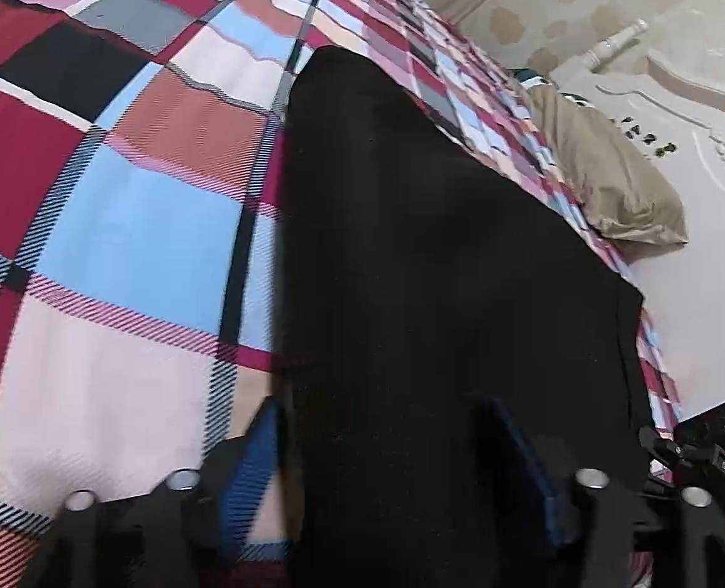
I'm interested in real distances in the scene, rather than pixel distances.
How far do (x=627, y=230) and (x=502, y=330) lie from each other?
78.2cm

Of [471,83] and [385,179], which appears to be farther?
[471,83]

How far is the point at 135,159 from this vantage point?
0.12 metres

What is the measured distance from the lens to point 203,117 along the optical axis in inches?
5.77

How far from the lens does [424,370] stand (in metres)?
0.11

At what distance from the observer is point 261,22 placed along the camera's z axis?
0.22 m

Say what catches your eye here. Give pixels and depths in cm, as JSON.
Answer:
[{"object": "plaid bedspread", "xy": [91, 186], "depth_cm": 10.0}, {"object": "tan pillow", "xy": [607, 180], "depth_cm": 64.9}]

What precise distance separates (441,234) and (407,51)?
395 millimetres

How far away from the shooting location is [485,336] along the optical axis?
0.15 metres

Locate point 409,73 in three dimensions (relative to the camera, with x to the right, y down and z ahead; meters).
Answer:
(0.048, -0.246, 0.378)

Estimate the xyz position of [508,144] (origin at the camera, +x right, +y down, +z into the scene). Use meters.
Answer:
(0.218, -0.229, 0.525)

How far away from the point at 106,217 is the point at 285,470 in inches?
3.74

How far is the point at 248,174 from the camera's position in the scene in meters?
0.15

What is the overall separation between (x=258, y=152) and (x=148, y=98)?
0.06m

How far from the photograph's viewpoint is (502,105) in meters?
0.68

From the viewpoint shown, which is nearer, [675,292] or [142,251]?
[142,251]

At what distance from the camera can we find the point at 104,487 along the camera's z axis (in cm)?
7.1

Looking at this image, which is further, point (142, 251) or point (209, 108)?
point (209, 108)
